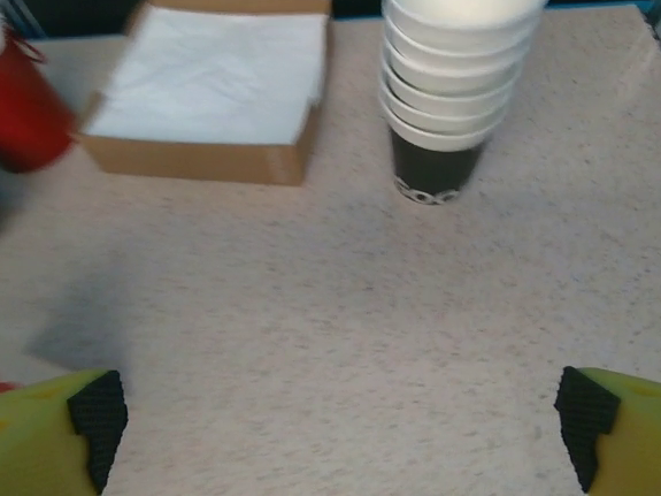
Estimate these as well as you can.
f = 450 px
Should the jaws be shifted right to match up with the cardboard napkin box at pixel (270,165)? Reply YES or NO.
NO
Tell me the distance from the viewpoint to the cardboard napkin box at pixel (270,165).
15.5 inches
